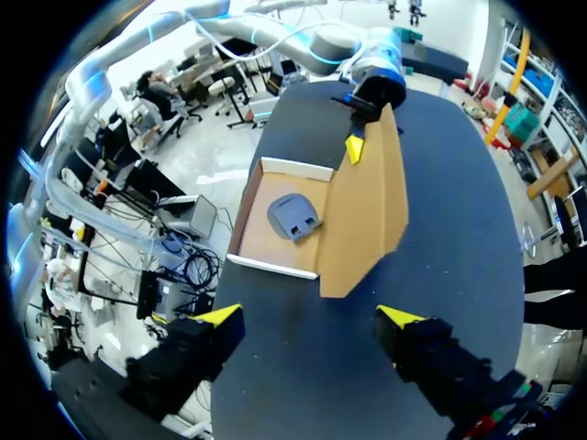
Note to self: check how much farther the spot at (257, 74) is from the camera than the point at (293, 217). A rough figure will do.
Answer:
1.83m behind.
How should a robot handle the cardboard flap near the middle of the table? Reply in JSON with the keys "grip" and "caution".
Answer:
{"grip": "pinch the thin edge gently between the fingertips", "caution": "swing it slowly along its fold so the cardboard doesn't bend or tear"}
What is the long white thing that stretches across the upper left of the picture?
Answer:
It's a white robot arm with blue glowing rings.
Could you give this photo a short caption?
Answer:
Opening a cardboard box in the lab
In three-dimensional space, how far apart are the lid at (367, 206) and the point at (293, 217)? A rough figure will do.
Answer:
Looks like 0.17m.
